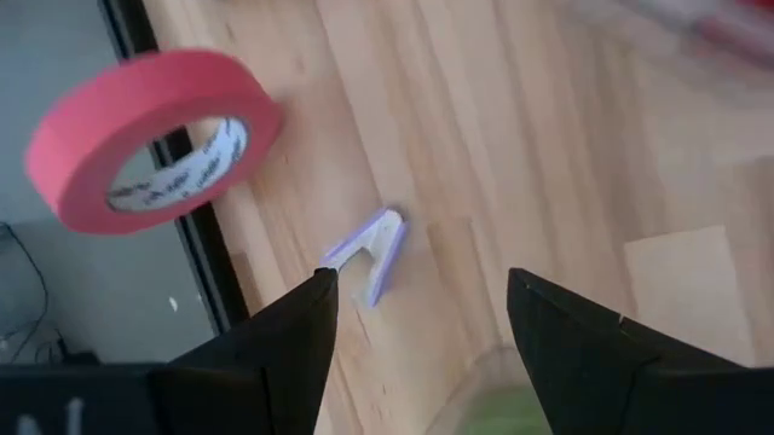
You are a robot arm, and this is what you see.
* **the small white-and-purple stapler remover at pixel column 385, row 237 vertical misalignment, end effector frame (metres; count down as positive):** 0.032
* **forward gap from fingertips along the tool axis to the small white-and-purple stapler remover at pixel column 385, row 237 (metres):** 0.115
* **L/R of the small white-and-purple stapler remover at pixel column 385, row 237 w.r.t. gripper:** left
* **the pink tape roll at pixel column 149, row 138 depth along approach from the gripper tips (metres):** 0.075
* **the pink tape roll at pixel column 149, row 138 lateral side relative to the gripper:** left
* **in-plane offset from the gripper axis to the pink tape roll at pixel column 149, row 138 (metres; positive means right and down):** [-0.115, -0.031]
